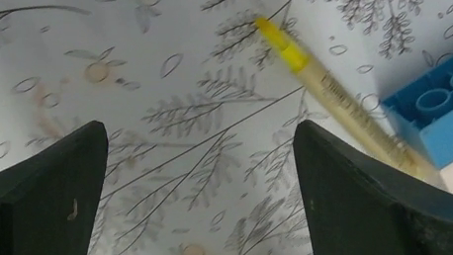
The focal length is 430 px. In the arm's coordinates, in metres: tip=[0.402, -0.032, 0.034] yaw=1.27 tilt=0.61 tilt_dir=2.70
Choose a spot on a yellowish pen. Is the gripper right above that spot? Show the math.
Yellowish pen: at (382, 146)
Spot straight below the gripper: (193, 103)
Error right in the picture ≈ 0.081 m
Error up in the picture ≈ -0.022 m
Picture right, in the arm's axes = (cos(yaw), sin(yaw)) = (cos(1.27), sin(1.27)) = (0.296, 0.955)
Picture up, in the arm's axes = (-sin(yaw), cos(yaw)) = (-0.955, 0.296)
Move = error right · picture right + error up · picture up = 0.081 · (0.296, 0.955) + (-0.022) · (-0.955, 0.296) = (0.045, 0.071) m
Target = tip + move = (0.402, -0.032) + (0.045, 0.071) = (0.447, 0.039) m
Length of the move = √(0.045² + 0.071²) = 0.084 m
Lined up (within 0.02 m)? 0.084 ≥ 0.02, so no
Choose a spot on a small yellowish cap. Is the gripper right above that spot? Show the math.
Small yellowish cap: at (289, 50)
Spot straight below the gripper: (193, 103)
Error right in the picture ≈ 0.037 m
Error up in the picture ≈ 0.023 m
Picture right, in the arm's axes = (cos(yaw), sin(yaw)) = (cos(1.27), sin(1.27)) = (0.296, 0.955)
Picture up, in the arm's axes = (-sin(yaw), cos(yaw)) = (-0.955, 0.296)
Move = error right · picture right + error up · picture up = 0.037 · (0.296, 0.955) + 0.023 · (-0.955, 0.296) = (-0.011, 0.042) m
Target = tip + move = (0.402, -0.032) + (-0.011, 0.042) = (0.391, 0.010) m
Length of the move = √((-0.011)² + 0.042²) = 0.043 m
Lined up (within 0.02 m)? 0.043 ≥ 0.02, so no
